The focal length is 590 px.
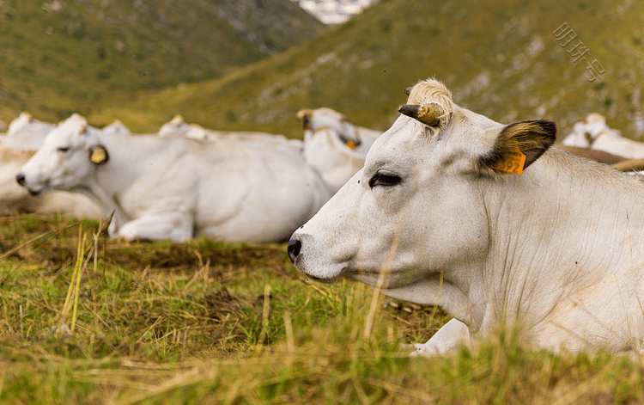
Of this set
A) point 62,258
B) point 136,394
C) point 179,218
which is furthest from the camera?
point 179,218

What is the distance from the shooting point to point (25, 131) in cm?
1387

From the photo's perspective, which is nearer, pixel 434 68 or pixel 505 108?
pixel 505 108

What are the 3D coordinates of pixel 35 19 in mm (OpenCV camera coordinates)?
(-37009, -23637, 76875)

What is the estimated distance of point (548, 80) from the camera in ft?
140

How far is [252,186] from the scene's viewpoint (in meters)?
9.04

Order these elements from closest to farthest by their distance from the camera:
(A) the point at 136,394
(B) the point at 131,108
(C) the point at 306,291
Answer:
(A) the point at 136,394 → (C) the point at 306,291 → (B) the point at 131,108

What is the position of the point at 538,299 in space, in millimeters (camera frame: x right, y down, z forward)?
(1194, 534, 3275)

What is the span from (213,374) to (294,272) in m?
4.36

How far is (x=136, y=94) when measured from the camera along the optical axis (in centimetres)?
7962

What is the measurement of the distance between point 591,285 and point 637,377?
4.09 feet

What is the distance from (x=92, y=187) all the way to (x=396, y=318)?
19.6 feet

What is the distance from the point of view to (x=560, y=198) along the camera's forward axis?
3.34 meters

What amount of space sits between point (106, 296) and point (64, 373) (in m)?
2.32

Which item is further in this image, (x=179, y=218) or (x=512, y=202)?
(x=179, y=218)

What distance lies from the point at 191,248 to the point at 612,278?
5.47 meters

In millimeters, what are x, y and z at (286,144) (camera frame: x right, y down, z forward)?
(-979, -1581, 16344)

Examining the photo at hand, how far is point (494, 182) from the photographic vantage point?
3279 millimetres

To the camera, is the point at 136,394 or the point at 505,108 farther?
the point at 505,108

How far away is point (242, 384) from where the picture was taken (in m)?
1.95

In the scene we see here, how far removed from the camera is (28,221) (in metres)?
8.76

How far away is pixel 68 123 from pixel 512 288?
24.6ft

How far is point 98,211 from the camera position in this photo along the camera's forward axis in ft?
33.0
